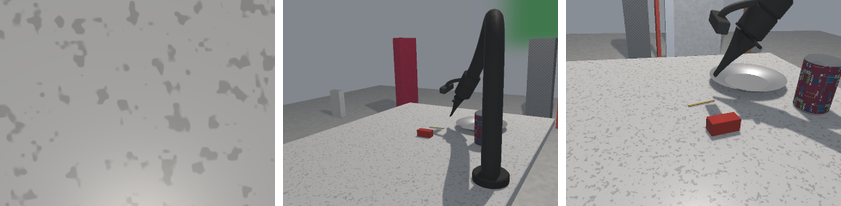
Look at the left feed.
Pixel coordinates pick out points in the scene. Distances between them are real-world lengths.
Straight-line distance, point (79, 21) to point (90, 132)? A rough figure will do. Reply in plain English. The direct distance between point (79, 21) and point (90, 132) works out to 3 cm.
Checking: how far is point (90, 132) from my camera right now? A rough figure will do. Reply in plain English. From the look of it, point (90, 132) is 16 cm from the camera.
Tell me the distance from the camera to point (165, 130). A rough figure will do. Reply in plain English. The camera's distance to point (165, 130) comes out to 17 cm.
Looking at this photo, what's the depth of point (79, 21)? A rough figure will do. Reply in plain English. Point (79, 21) sits 16 cm from the camera.
What's the spatial distance between point (81, 44) and point (13, 146)? A rough figure will do. Reply in plain English. Measured point to point, point (81, 44) and point (13, 146) are 4 cm apart.
From the camera's point of view, is point (231, 97) or point (13, 146) farther away? Reply in plain English. As for point (13, 146) and point (231, 97), the farther away is point (231, 97).
What distance separates point (165, 130) from point (149, 9)? A rough figure will do. Reply in plain English. The distance from point (165, 130) to point (149, 9) is 4 cm.
